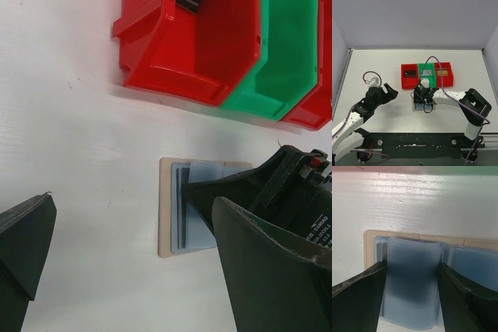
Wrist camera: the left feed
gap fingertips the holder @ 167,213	17.1 cm
